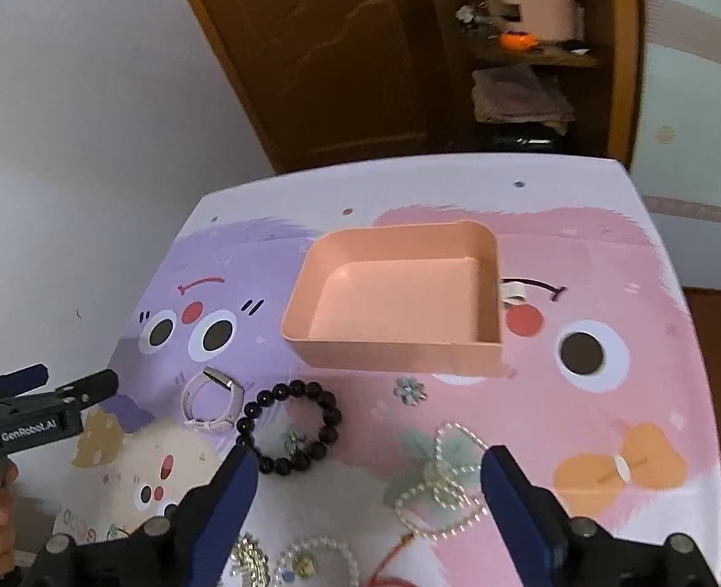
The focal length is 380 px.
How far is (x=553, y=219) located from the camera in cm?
37.1

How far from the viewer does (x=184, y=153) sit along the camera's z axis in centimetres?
116.0

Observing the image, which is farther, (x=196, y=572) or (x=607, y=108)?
(x=607, y=108)

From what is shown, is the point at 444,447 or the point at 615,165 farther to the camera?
the point at 615,165

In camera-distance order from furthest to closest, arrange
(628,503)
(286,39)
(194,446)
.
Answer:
(286,39) → (194,446) → (628,503)

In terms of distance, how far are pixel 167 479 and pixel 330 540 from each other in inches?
6.87

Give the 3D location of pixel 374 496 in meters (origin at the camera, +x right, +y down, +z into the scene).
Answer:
(0.010, 0.144, 0.240)

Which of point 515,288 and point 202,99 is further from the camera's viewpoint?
point 202,99

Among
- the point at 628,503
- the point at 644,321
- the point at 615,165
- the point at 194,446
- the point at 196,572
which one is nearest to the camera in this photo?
the point at 196,572

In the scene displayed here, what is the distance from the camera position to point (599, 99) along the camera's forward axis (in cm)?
65.8

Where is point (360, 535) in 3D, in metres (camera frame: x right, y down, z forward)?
(-0.001, 0.167, 0.223)

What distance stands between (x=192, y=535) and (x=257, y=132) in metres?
1.740

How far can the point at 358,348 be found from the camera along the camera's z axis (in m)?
0.285

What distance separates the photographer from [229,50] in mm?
1244

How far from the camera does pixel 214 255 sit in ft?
1.612

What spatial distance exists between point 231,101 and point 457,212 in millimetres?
1376

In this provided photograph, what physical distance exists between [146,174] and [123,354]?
824mm

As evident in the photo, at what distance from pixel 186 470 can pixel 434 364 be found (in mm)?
243

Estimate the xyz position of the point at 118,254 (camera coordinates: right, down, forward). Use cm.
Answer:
(-69.2, -13.7, 91.4)

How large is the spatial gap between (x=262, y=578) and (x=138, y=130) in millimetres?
1218

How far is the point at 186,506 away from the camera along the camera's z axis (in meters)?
0.074

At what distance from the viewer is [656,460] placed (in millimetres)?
191

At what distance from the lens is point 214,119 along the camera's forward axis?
129.6 cm
